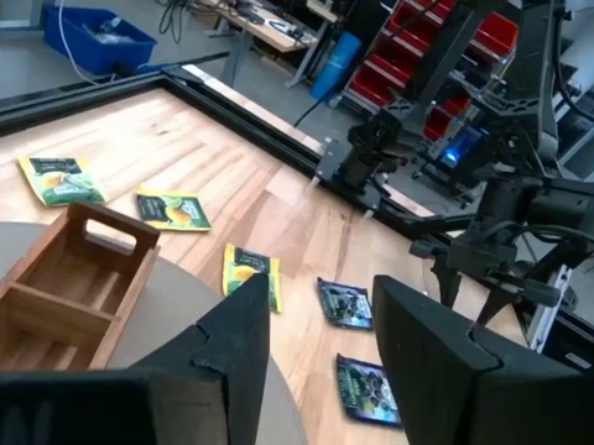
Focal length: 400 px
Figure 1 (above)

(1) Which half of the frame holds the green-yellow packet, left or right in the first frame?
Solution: left
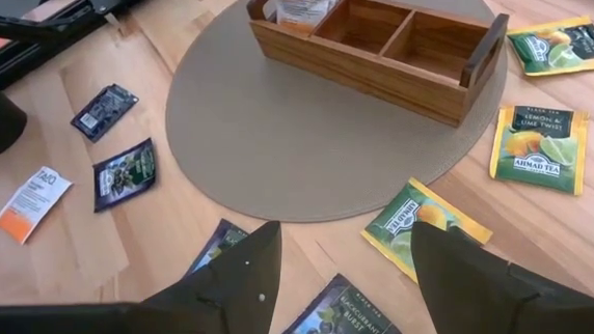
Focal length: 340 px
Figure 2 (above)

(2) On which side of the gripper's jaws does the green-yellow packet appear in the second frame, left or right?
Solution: right
